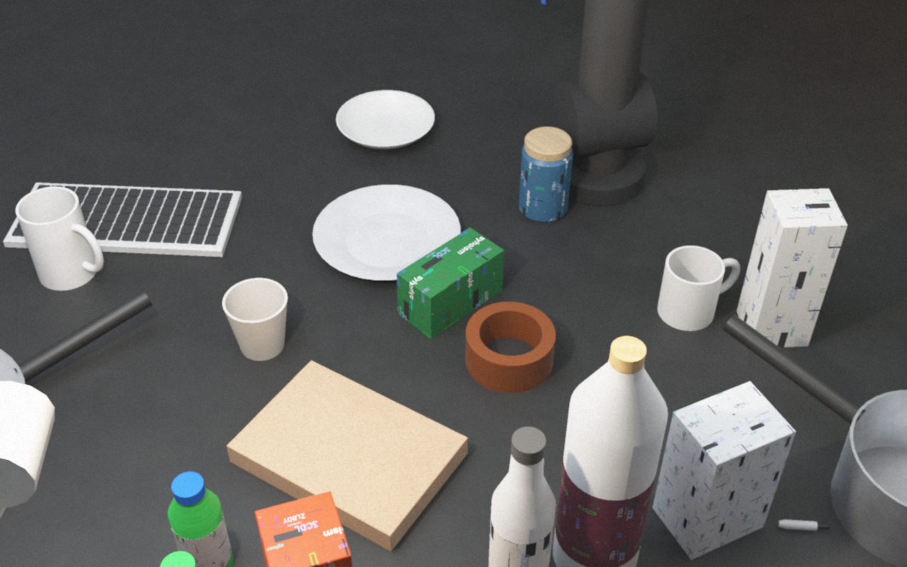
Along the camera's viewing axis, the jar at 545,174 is 147 cm out.
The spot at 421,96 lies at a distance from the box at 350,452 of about 75 cm.
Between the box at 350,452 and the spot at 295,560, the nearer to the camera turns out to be the spot at 295,560.
